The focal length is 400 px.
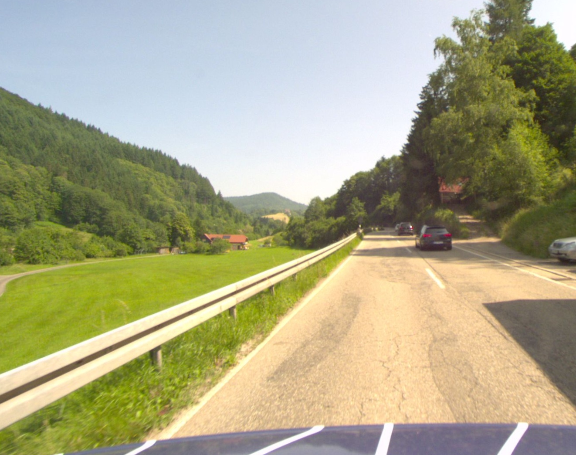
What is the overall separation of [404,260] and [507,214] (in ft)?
75.3

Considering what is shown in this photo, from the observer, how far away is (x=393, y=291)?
9726mm

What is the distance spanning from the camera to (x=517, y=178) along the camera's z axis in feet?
103

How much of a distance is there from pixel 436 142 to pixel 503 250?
22.6 m

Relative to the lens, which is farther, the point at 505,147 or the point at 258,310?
the point at 505,147

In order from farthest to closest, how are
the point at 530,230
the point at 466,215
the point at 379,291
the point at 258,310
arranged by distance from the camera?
the point at 466,215 > the point at 530,230 > the point at 379,291 > the point at 258,310

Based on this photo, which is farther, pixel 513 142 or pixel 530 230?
pixel 513 142

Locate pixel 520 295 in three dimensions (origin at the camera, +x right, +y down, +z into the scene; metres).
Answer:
(5.45, 1.59, 8.22)

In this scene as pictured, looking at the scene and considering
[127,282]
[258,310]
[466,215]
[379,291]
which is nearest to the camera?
[258,310]

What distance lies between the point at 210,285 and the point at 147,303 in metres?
14.4

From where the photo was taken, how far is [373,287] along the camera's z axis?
10199 mm

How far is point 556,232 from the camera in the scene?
15272 mm

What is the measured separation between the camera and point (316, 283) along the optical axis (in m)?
11.4

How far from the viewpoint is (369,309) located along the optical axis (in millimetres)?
7763

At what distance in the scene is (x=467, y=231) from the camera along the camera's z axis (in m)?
32.6

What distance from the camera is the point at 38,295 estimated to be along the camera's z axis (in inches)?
2790

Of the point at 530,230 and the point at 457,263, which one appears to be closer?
the point at 457,263

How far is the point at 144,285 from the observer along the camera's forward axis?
7556 cm

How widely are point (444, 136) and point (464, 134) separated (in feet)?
6.49

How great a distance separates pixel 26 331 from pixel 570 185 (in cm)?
5373

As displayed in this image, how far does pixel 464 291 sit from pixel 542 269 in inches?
218

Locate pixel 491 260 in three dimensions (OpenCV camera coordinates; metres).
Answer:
(9.17, 1.50, 16.12)

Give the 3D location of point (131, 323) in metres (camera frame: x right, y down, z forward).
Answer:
(-13.66, 9.02, 42.73)
